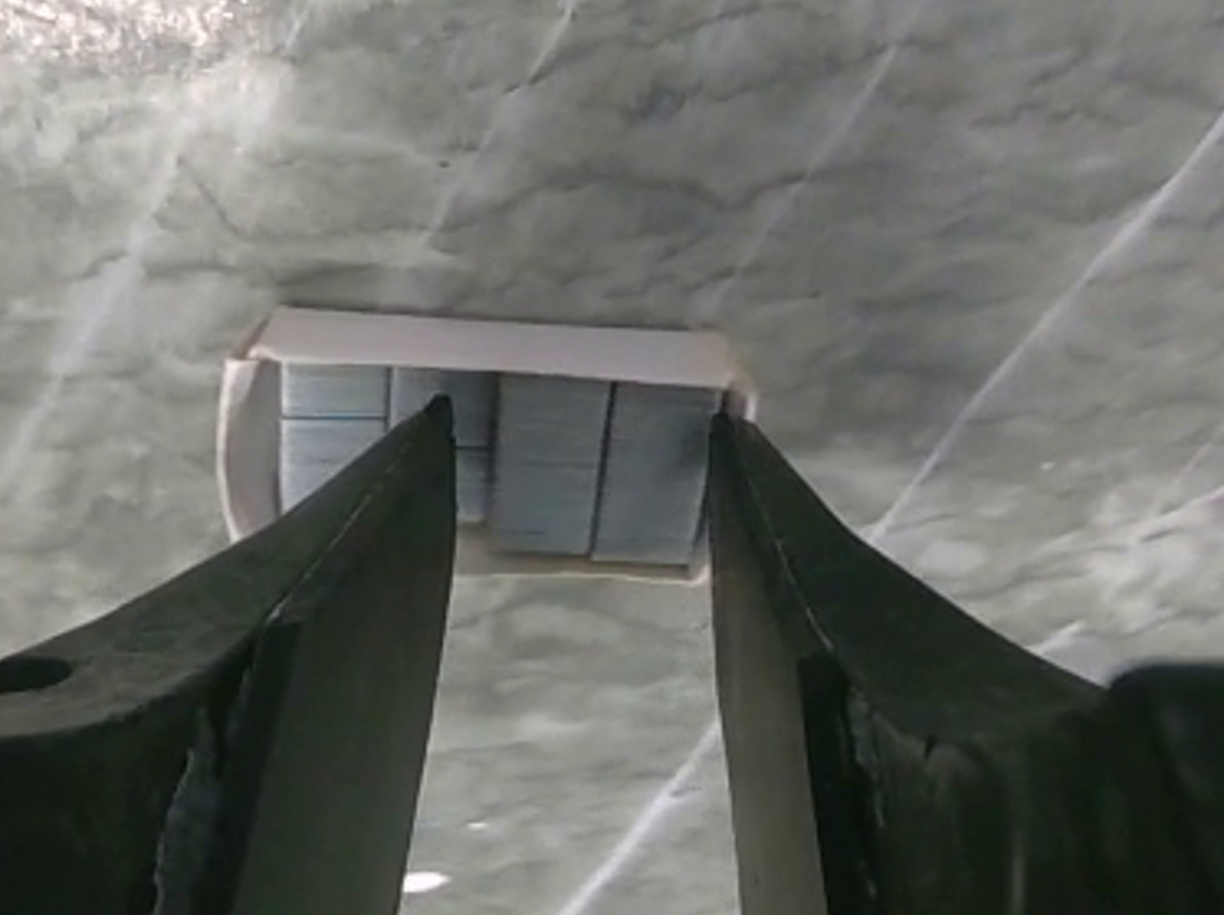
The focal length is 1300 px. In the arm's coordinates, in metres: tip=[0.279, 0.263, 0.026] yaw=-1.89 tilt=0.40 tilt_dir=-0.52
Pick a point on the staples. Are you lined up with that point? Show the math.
Staples: at (533, 460)
Where the gripper would land: (572, 400)
Gap right in the image ≈ -0.005 m
Gap up in the image ≈ -0.008 m
Image right, in the arm's axes = (cos(yaw), sin(yaw)) = (cos(-1.89), sin(-1.89)) = (-0.314, -0.949)
Image up, in the arm's axes = (-sin(yaw), cos(yaw)) = (0.949, -0.314)
Move = gap right × image right + gap up × image up = -0.005 × (-0.314, -0.949) + (-0.008) × (0.949, -0.314) = (-0.006, 0.007) m
New position = tip + move = (0.279, 0.263) + (-0.006, 0.007) = (0.273, 0.270) m
Distance to move = √((-0.006)² + 0.007²) = 0.009 m
Lined up (within 0.02 m)? 0.009 < 0.02, so yes
